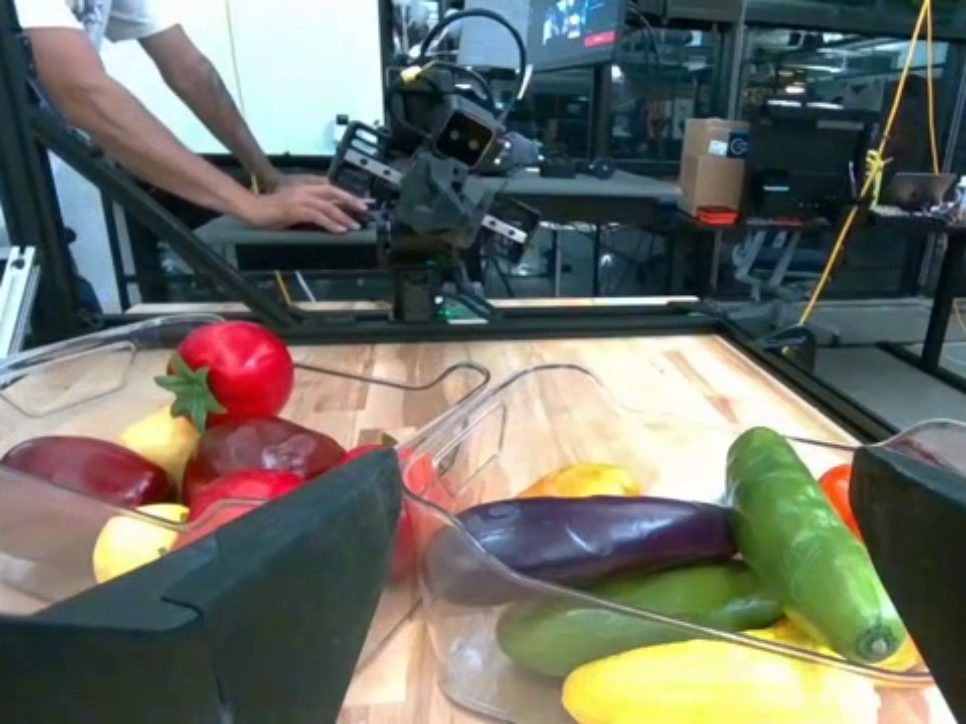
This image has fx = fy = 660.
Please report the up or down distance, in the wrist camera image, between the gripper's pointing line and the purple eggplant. Down: 0.110 m.
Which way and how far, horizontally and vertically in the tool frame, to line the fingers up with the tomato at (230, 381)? Left: 0.212 m / down: 0.086 m.
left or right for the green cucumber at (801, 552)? Right.
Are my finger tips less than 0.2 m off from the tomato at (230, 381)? No.
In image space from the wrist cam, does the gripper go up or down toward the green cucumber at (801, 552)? Down.
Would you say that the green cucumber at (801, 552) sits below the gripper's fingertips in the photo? Yes.
